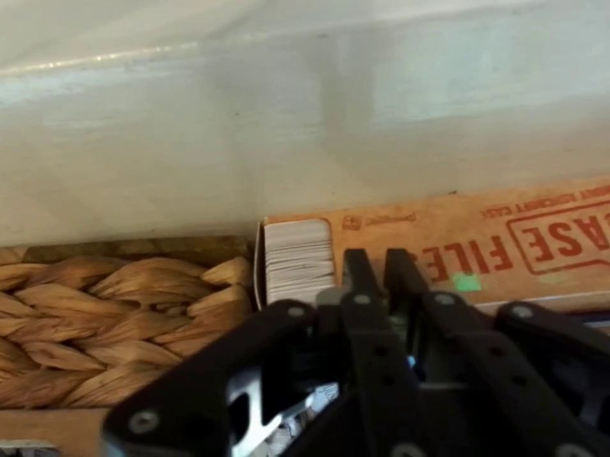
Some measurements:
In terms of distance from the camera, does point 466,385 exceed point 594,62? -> No
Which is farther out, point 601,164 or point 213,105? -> Point 601,164 is the farther one.
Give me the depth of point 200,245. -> Point 200,245 sits about 20.5cm away.
